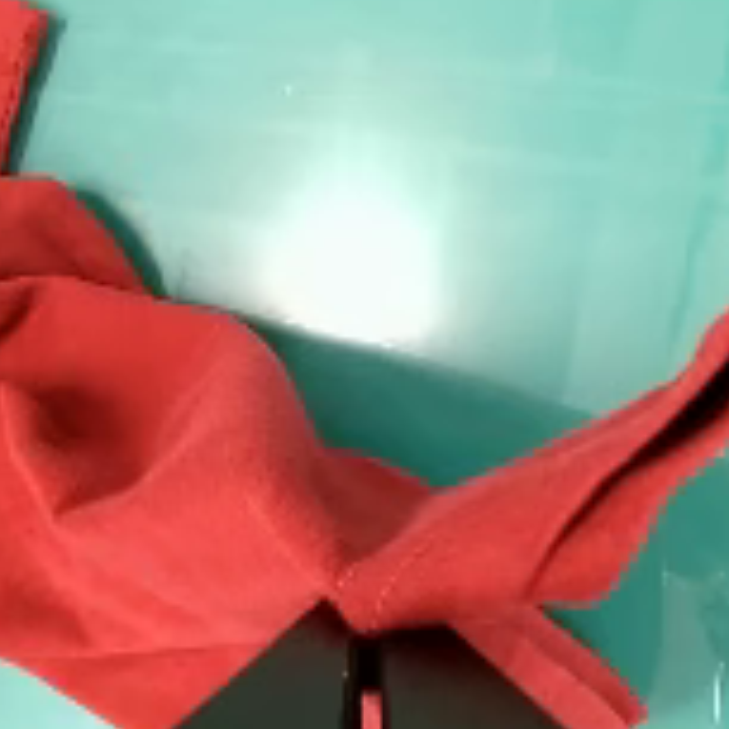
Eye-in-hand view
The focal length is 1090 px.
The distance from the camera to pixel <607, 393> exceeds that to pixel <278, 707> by 9 in.
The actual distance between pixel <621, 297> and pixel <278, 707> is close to 10 in.
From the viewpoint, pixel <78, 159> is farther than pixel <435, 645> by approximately 10 in.
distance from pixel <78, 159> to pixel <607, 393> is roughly 8 in
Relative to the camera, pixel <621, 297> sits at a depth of 13 in.
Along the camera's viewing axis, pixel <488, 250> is 14 in out.
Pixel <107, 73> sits 15 in from the camera.
